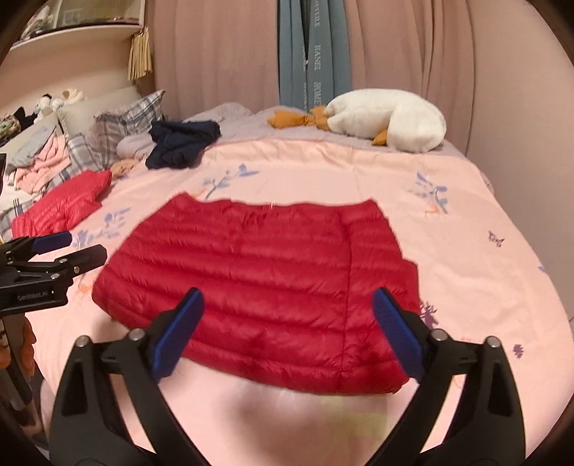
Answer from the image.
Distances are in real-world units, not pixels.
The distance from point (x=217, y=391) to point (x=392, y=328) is 199 mm.
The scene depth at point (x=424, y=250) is 343 mm.
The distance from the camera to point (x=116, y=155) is 852 mm.
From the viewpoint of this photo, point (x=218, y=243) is 256 mm away.
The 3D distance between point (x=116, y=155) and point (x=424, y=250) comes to 1327 mm.
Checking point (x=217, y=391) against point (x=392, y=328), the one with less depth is point (x=392, y=328).
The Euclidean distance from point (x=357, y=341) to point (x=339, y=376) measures 36 mm.
